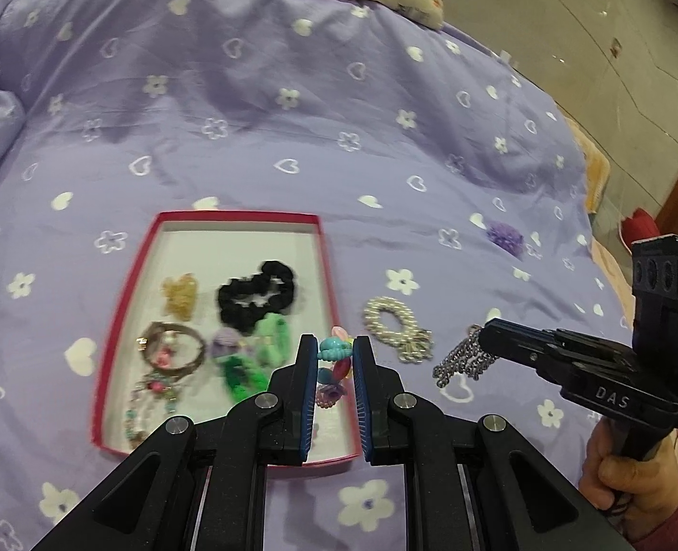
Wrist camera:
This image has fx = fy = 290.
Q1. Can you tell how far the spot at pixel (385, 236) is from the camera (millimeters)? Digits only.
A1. 409

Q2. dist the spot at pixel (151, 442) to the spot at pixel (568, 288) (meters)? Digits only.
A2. 0.725

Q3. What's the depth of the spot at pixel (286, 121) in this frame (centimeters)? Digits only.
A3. 46.5

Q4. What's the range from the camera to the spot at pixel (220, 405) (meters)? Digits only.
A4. 0.214

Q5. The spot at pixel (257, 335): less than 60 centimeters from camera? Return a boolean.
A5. True

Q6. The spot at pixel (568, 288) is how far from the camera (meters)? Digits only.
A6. 0.513

